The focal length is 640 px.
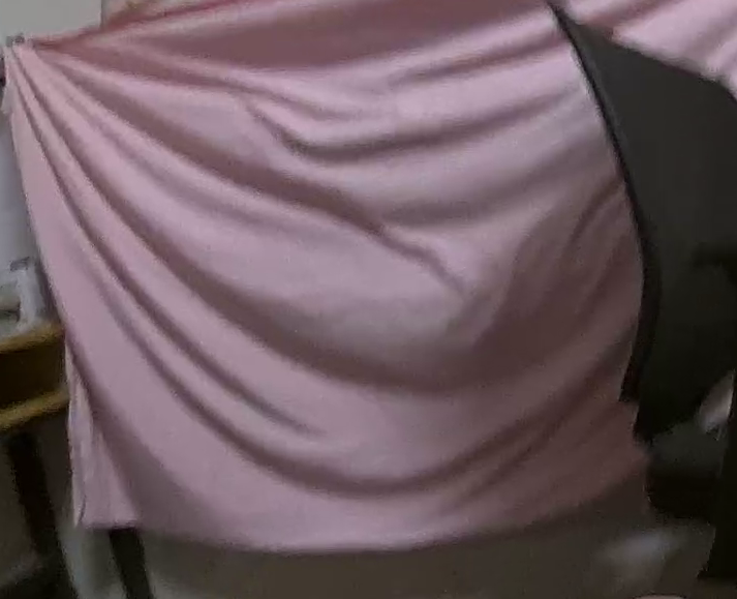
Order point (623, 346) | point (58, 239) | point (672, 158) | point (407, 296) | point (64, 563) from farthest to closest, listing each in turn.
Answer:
point (64, 563) → point (58, 239) → point (407, 296) → point (623, 346) → point (672, 158)

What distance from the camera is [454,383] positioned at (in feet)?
3.293

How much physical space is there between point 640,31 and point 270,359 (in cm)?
82.8

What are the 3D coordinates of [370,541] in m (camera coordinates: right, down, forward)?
(-0.002, 0.414, 1.043)

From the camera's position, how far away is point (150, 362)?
1155mm

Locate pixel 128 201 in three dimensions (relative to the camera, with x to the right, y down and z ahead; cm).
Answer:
(-45.9, -20.5, 115.8)

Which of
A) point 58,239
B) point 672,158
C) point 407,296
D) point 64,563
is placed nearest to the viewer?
point 672,158

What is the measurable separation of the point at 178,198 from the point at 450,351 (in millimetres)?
571

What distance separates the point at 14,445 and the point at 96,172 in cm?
70.5

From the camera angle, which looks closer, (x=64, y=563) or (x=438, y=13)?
(x=438, y=13)

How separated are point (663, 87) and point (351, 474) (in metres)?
0.766

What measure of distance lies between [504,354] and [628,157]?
48.4 cm

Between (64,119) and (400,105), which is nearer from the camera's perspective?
(400,105)

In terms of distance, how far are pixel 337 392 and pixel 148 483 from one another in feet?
1.450

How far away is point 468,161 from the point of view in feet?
3.234

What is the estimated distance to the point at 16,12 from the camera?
4.546 ft

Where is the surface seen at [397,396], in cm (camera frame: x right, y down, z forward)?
(4.7, 15.9, 103.2)

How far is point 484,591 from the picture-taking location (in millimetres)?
1070

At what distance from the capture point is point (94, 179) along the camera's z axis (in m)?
1.184

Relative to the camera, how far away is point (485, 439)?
986mm

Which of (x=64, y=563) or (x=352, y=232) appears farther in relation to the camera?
(x=64, y=563)

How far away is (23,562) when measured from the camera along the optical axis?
1.350 metres

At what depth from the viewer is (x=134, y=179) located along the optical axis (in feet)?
3.794
